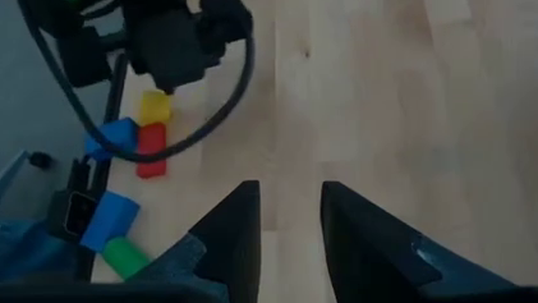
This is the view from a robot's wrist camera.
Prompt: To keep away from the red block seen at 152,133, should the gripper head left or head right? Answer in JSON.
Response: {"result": "right"}

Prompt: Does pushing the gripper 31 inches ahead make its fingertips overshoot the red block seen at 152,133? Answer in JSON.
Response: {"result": true}

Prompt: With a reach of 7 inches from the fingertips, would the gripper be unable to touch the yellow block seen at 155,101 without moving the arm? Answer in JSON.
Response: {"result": true}

